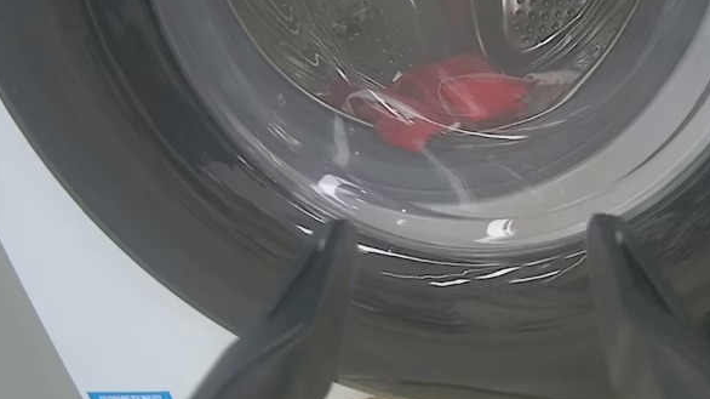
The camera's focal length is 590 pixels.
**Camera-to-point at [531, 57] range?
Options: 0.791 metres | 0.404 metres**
0.404 metres

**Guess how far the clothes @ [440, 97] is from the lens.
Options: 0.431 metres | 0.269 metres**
0.431 metres

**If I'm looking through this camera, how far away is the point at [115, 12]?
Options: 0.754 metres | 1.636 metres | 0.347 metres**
0.347 metres

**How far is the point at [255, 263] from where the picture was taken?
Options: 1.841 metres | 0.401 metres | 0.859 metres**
0.401 metres

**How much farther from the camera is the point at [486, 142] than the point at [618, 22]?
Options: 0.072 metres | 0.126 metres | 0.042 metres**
0.072 metres

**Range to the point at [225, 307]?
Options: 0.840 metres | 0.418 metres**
0.418 metres

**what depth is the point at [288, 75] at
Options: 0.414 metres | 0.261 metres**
0.414 metres

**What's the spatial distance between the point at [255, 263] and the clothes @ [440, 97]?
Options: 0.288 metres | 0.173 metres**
0.173 metres

